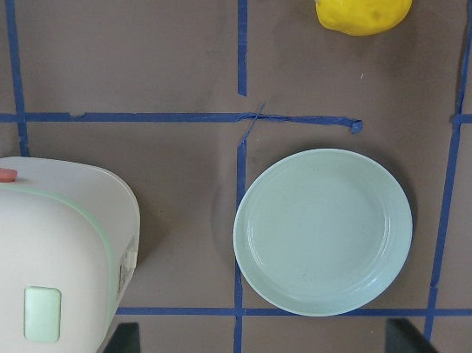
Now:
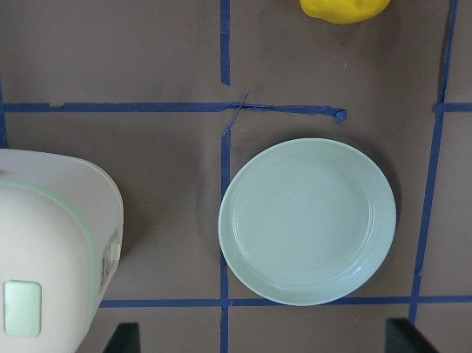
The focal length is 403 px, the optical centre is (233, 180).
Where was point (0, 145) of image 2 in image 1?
[21, 153]
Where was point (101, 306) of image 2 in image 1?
[117, 313]
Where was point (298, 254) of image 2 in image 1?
[312, 264]
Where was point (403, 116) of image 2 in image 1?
[420, 127]
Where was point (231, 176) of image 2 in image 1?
[246, 186]
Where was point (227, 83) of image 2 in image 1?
[244, 93]
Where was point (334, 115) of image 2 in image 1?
[350, 125]
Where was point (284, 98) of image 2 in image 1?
[300, 109]
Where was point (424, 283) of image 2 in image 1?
[440, 295]
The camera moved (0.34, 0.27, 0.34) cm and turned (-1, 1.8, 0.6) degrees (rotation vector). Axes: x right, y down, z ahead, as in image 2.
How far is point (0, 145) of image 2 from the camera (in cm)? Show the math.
In image 1: (21, 153)
Lens distortion: small
With the camera's turn undone = (21, 153) rotated by (1, -1.8, -0.6) degrees = (4, 148)
Shift in x = 4 - 0 = 4 px, too small to triangulate
Depth by eye ~ 44.3 cm
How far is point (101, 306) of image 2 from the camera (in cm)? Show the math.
In image 1: (117, 313)
Lens distortion: small
With the camera's turn undone = (117, 313) rotated by (1, -1.8, -0.6) degrees = (105, 308)
Shift in x = 105 - 101 = 4 px, too small to triangulate
Depth by eye ~ 49.6 cm
